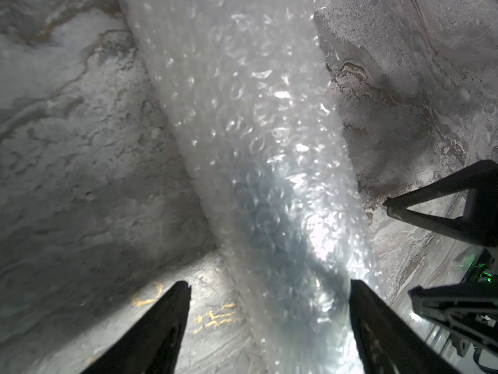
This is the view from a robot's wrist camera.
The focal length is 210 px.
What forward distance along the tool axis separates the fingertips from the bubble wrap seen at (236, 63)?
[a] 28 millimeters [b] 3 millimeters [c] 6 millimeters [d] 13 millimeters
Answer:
a
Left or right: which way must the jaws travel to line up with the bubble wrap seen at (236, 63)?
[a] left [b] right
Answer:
a
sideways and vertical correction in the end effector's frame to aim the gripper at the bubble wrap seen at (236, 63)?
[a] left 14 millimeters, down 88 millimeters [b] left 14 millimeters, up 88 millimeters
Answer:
b
